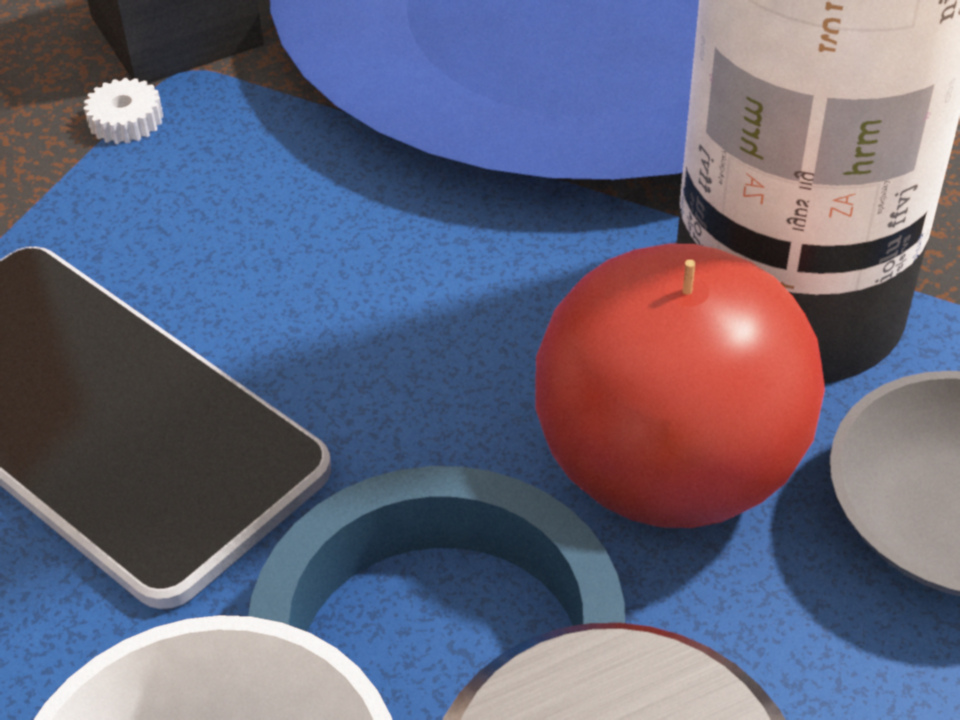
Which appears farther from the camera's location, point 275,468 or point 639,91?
point 639,91

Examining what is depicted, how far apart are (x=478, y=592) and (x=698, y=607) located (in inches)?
2.40

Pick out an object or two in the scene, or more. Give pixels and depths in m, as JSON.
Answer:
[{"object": "gear", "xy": [123, 111], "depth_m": 0.577}]

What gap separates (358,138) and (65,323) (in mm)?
133

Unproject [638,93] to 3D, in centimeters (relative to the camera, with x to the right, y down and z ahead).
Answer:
(5.8, -9.8, 58.5)

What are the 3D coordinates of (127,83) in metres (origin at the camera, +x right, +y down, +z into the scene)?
(-0.130, -0.102, 0.588)

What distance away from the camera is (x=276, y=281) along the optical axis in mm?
528

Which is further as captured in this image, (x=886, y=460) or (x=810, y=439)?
(x=886, y=460)

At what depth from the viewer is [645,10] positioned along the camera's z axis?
620 millimetres

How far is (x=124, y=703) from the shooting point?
0.312 metres

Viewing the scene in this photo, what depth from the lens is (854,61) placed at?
402mm

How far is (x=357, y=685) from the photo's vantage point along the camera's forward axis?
299 millimetres

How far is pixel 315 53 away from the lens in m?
0.584

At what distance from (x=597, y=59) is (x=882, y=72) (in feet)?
0.682

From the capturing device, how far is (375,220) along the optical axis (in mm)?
548

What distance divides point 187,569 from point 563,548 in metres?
0.105

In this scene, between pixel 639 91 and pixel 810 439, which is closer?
pixel 810 439

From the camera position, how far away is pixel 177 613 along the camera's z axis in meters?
0.440
